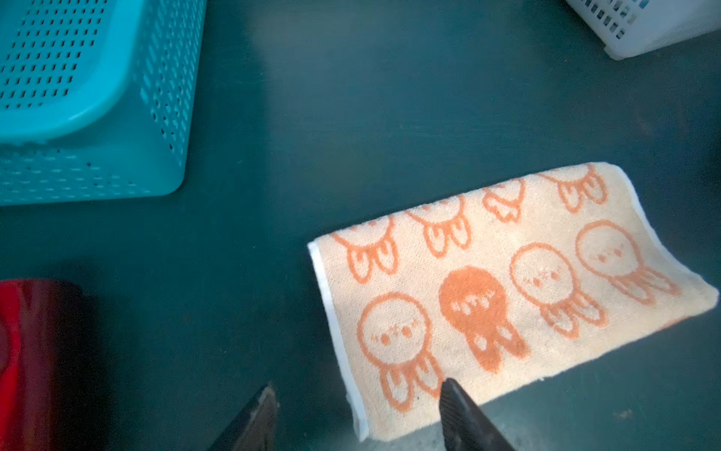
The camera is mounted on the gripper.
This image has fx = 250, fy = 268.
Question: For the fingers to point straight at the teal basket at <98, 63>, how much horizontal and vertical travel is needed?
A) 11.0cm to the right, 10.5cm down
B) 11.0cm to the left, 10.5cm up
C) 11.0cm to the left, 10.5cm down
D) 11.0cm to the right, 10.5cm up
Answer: B)

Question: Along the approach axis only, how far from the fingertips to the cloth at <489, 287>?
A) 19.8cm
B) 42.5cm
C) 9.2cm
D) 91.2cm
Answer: C)

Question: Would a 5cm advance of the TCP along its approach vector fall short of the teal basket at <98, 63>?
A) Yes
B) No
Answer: A)

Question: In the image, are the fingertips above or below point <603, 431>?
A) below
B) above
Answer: B)

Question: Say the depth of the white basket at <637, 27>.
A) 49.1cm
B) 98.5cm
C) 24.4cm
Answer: C)

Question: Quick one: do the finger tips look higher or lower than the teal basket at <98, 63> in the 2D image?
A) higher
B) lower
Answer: B)

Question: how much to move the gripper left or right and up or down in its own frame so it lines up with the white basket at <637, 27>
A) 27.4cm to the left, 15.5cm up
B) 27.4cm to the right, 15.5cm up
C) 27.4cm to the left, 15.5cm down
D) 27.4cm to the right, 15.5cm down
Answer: B)

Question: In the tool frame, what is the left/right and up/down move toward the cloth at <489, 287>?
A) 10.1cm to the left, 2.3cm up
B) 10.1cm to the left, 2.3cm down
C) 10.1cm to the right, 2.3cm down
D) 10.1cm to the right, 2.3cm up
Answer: C)

